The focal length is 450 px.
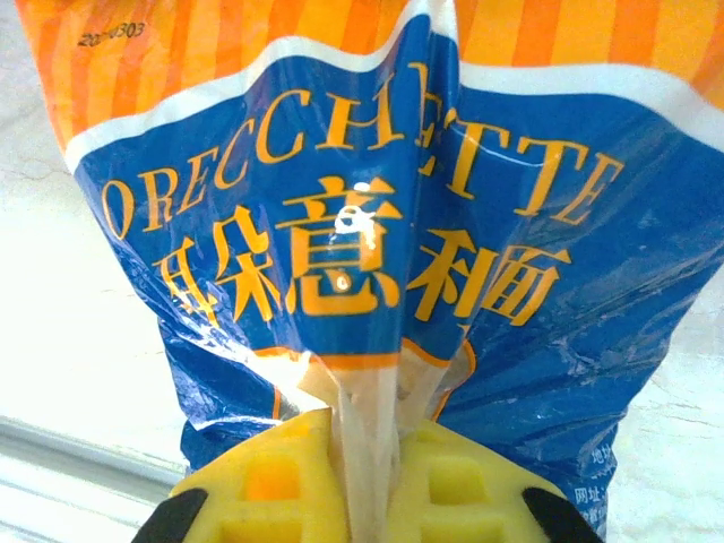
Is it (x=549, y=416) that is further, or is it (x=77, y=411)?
(x=77, y=411)

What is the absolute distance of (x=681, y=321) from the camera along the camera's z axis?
183 millimetres

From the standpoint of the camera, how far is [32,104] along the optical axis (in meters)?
0.241

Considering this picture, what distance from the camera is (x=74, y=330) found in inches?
9.99

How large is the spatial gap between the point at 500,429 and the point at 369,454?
4.5 cm

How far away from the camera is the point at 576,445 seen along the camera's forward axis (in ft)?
0.337

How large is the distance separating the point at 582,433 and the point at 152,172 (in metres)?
0.111

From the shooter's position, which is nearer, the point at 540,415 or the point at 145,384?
the point at 540,415

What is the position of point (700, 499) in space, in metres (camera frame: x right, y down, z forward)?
(0.148, 0.097, 0.190)

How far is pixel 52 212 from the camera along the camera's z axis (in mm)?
247

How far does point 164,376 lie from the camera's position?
0.244m

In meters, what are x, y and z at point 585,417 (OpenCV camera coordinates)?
(0.052, 0.033, 0.100)

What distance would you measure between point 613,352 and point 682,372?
12.3 cm

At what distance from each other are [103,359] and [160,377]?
3.7cm

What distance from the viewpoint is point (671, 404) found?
0.188 m

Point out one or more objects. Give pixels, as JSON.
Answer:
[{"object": "blue orecchiette bag", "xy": [509, 260]}]

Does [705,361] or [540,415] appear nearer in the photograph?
[540,415]

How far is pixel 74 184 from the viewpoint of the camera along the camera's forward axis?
241mm
